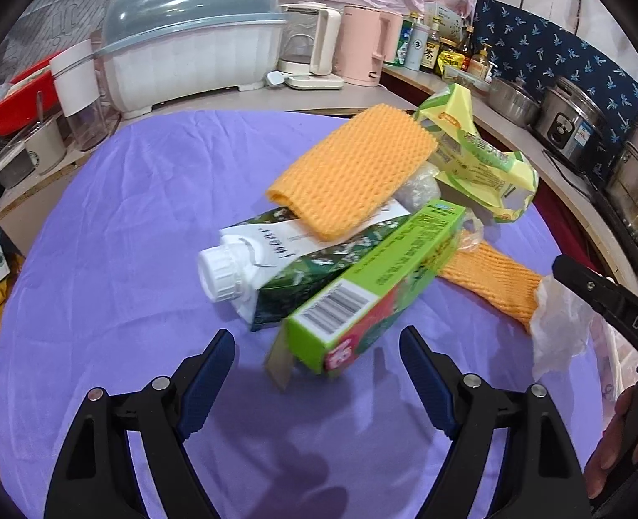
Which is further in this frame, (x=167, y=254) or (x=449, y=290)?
(x=449, y=290)

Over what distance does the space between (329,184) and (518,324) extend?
0.659 feet

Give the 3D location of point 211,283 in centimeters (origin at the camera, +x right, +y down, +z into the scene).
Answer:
(-5.0, 1.1, 11.3)

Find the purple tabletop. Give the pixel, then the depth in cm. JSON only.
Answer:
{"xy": [107, 240], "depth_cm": 15.8}

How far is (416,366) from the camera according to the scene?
91 millimetres

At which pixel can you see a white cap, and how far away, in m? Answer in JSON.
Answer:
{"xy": [219, 273], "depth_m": 0.112}

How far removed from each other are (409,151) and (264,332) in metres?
0.155

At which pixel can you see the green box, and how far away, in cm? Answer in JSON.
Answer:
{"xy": [369, 294], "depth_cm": 11.7}

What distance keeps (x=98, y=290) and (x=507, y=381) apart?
31.3 cm

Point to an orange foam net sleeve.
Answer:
[352, 173]

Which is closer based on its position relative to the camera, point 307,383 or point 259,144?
point 307,383

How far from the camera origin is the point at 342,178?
145 millimetres

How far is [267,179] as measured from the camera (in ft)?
0.722

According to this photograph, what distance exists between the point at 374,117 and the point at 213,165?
0.155 m

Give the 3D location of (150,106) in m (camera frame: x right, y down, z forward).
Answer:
(-0.342, -0.314, 0.368)

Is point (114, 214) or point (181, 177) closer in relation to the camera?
point (114, 214)

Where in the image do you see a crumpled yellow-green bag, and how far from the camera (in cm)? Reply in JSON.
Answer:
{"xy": [477, 165], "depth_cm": 18.0}

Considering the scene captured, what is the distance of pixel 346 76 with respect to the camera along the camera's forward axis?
56.5 centimetres

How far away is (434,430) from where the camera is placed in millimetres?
118

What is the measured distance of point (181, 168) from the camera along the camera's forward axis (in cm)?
21.6

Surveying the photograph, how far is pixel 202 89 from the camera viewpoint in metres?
0.402

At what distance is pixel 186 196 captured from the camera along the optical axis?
19.5 cm
